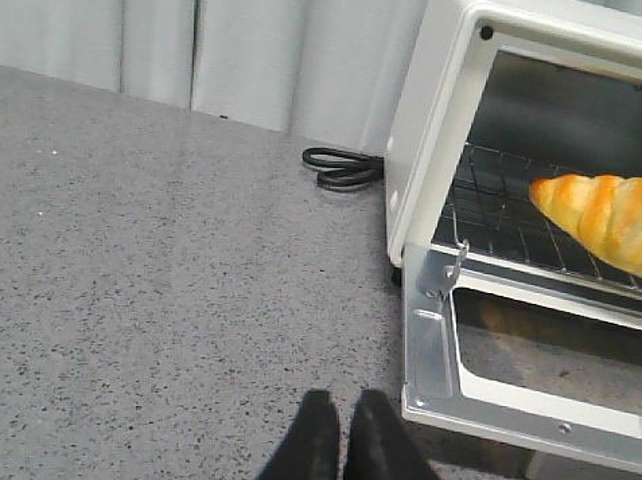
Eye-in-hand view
| required lateral move for the oven located at column 630, row 387 | right |
| fingertips → the bread located at column 630, row 222 | 34.2 cm |
